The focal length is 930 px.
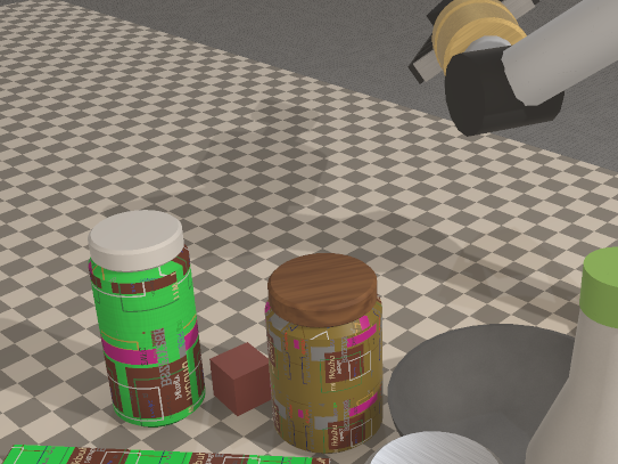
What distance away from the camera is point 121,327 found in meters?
0.584

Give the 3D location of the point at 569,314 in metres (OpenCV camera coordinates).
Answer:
(0.203, 0.064, 0.718)

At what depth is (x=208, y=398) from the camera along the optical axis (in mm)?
650

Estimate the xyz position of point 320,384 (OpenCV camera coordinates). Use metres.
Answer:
(0.007, 0.091, 0.561)

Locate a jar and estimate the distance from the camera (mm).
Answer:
(147, 317), 579 mm

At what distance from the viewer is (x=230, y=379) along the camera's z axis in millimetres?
620

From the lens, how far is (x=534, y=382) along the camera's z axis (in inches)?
24.54

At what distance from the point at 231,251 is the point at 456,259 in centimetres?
19.8

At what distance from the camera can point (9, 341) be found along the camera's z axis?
2.376 ft

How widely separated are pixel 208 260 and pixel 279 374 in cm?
26.2

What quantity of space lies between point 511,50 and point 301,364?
244 mm

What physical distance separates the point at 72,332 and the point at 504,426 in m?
0.338

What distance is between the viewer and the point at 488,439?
0.590 m

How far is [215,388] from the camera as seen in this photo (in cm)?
64.6

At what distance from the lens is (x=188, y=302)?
23.51 inches

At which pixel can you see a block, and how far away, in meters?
(241, 379), 0.621 meters
